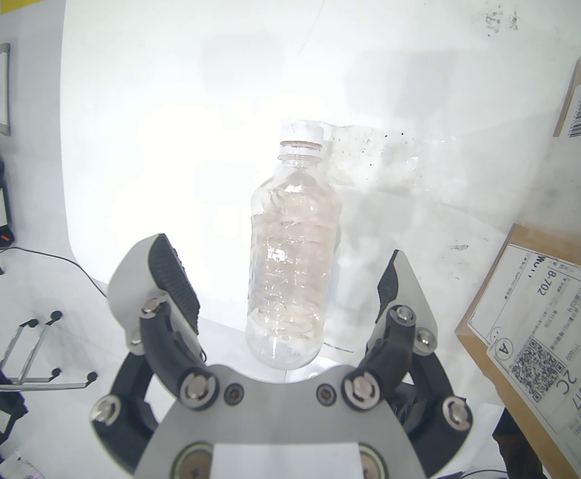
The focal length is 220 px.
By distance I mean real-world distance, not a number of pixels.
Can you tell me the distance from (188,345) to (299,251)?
82 mm

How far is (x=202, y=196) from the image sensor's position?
212 millimetres

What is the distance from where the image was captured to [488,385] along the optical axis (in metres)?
0.20

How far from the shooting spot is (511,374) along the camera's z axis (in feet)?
0.40

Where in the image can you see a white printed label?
(535,326)

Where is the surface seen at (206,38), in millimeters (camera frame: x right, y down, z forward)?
(-65, -173, 174)

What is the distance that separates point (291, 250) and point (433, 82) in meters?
0.16

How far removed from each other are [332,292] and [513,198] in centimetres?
16.2

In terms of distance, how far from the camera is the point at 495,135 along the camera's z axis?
0.15 meters

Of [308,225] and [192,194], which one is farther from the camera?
[192,194]

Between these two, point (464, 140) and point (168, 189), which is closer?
point (464, 140)

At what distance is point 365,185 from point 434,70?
0.09 metres

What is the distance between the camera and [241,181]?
0.653 ft

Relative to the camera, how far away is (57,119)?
3.120ft

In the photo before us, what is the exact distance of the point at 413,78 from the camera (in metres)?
0.15

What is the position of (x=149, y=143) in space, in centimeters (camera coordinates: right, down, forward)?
(-13.3, -9.9, 21.0)

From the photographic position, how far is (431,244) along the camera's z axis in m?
0.18

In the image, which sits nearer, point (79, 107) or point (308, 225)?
point (308, 225)

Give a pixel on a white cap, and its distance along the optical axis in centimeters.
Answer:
(302, 132), 13.7 centimeters
